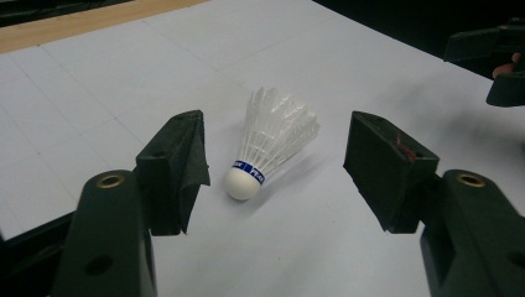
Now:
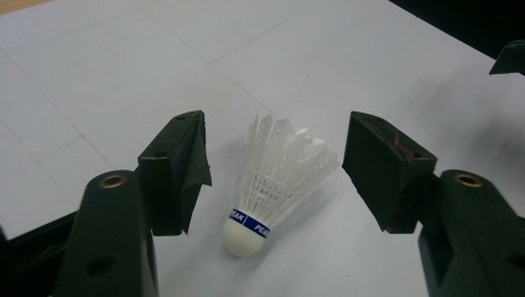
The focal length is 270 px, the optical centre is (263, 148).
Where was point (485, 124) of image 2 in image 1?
[457, 115]
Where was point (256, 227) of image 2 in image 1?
[253, 171]
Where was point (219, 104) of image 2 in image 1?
[224, 98]
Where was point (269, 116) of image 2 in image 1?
[261, 89]
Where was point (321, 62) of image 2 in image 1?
[310, 70]
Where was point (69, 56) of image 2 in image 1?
[105, 65]
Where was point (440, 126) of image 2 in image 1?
[415, 116]
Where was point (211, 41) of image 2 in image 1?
[218, 55]
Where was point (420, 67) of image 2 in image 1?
[396, 73]
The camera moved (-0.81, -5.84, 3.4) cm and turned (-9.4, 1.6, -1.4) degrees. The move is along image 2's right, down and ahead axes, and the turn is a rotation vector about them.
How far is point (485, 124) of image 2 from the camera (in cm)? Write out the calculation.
In image 1: (457, 115)
Lens distortion: small
With the camera's turn undone = (457, 115) rotated by (9.4, -1.6, 1.4) degrees = (453, 75)
Disparity in y = 75 - 124 = -49 px
Pixels from centre = 75 - 148 = -73 px
Depth = (focal length × move down - pixels from centre × move ahead) / disparity = (270 × (-5.84) - (-73) × 3.4) / (-49) = (-1576.8 - (-248.2)) / (-49) = -1328.6 / (-49) = 27.1 cm
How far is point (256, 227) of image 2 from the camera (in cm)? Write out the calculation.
In image 1: (253, 171)
Lens distortion: small
With the camera's turn undone = (253, 171) rotated by (9.4, -1.6, 1.4) degrees = (245, 126)
Disparity in y = 126 - 227 = -101 px
Pixels from centre = 126 - 148 = -22 px
Depth = (focal length × move down - pixels from centre × move ahead) / disparity = (270 × (-5.84) - (-22) × 3.4) / (-101) = (-1576.8 - (-74.8)) / (-101) = -1502 / (-101) = 14.9 cm
